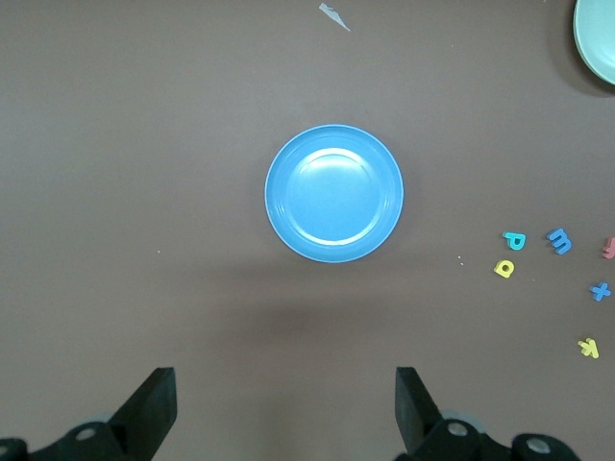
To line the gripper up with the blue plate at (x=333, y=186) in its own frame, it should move 44 millimeters to the right and 98 millimeters up.
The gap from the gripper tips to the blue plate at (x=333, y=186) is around 409 millimeters.
